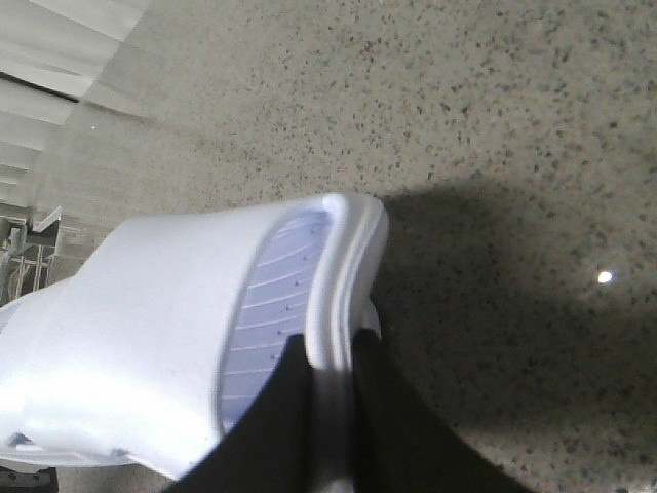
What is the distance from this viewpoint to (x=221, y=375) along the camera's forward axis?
139mm

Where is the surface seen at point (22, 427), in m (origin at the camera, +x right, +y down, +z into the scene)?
(-0.123, 0.076, 0.201)

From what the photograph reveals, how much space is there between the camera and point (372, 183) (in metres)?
0.24

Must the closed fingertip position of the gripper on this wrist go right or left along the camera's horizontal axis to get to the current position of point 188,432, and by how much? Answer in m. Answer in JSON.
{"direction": "left", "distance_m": 0.040}

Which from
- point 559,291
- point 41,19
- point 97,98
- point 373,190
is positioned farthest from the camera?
point 97,98

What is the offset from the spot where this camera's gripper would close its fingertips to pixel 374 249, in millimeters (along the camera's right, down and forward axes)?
(9, -29, 3)

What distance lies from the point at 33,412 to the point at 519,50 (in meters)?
0.23

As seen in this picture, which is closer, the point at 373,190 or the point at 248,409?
the point at 248,409

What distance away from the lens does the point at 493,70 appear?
19.6 centimetres

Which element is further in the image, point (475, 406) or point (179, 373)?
point (475, 406)

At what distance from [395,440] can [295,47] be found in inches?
11.46

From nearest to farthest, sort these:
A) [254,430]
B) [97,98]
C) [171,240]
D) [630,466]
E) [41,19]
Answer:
[254,430]
[630,466]
[171,240]
[41,19]
[97,98]

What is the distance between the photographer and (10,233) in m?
1.01

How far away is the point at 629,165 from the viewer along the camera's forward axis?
0.15 meters

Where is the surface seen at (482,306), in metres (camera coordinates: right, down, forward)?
(0.054, 0.025, 0.179)

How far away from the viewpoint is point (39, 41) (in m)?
0.68

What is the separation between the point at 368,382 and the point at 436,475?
2.6cm

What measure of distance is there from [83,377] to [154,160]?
359 millimetres

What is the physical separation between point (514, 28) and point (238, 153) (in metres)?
0.21

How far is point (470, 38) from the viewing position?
0.21m

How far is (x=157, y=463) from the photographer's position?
0.487ft

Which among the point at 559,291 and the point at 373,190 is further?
the point at 373,190

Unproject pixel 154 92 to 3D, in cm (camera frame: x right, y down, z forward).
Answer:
(-18.8, -15.1, 53.6)

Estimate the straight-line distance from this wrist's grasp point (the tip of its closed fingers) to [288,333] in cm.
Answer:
4.9

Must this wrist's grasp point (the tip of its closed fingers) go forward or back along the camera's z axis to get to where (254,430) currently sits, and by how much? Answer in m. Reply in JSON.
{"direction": "back", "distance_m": 0.040}

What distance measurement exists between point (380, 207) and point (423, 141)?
9.7 cm

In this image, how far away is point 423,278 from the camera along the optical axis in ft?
0.67
